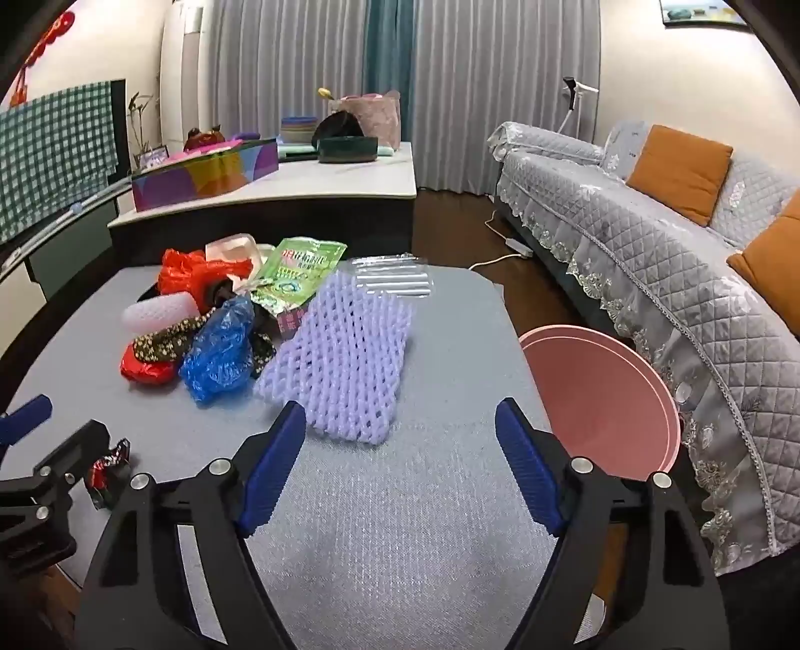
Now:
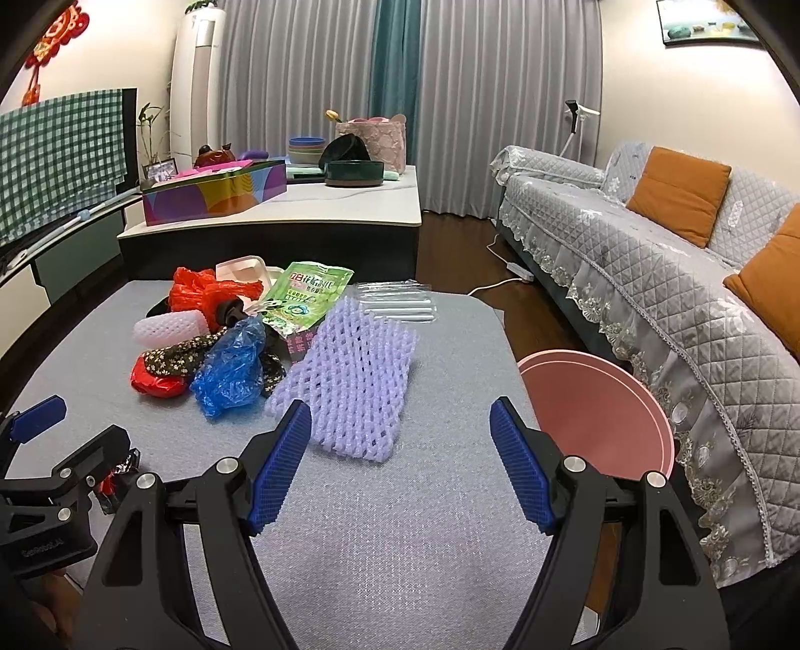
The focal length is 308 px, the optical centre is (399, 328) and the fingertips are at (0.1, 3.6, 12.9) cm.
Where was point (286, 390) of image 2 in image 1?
[275, 370]
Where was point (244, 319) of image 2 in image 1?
[232, 299]
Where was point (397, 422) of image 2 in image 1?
[393, 402]
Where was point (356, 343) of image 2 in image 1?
[349, 318]
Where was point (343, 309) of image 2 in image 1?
[334, 283]
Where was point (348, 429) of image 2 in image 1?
[341, 410]
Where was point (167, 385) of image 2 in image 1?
[156, 371]
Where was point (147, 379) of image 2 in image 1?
[136, 366]
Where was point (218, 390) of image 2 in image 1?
[207, 374]
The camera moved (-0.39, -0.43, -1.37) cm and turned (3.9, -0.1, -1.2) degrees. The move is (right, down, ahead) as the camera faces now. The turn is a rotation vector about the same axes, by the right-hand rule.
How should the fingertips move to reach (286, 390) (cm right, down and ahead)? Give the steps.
Match in image 1: (275, 370)
Lens distortion: small
Without the rotation = (275, 370) rotated by (-3.9, 0.1, 1.2) degrees = (273, 389)
Shift in x = 273 - 286 = -13 px
Pixels from centre = 273 - 399 = -126 px
Depth = (focal length * move right - pixels from centre * move ahead) / shift = (308 * (-0.39) - (-126) * (-1.37)) / (-13) = (-120.12 - 172.62) / (-13) = -292.74 / (-13) = 22.5 cm
Right of the camera ≈ -8.8 cm
Down from the camera ≈ 4.8 cm
Offset = (right, down, depth) - fingertips = (-8.8, 4.8, 22.5) - (0.1, 3.6, 12.9) = (-8.9, 1.2, 9.6) cm
Is that point where the fingertips would close? no
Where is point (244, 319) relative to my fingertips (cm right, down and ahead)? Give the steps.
Match in image 1: (232, 299)
Lens distortion: too large to triangulate
Estimated depth ≈ 25.1 cm
Right of the camera ≈ -13.9 cm
Down from the camera ≈ -0.8 cm
Offset = (right, down, depth) - fingertips = (-13.9, -0.8, 25.1) - (0.1, 3.6, 12.9) = (-14.0, -4.4, 12.2) cm
Is that point where the fingertips would close? no
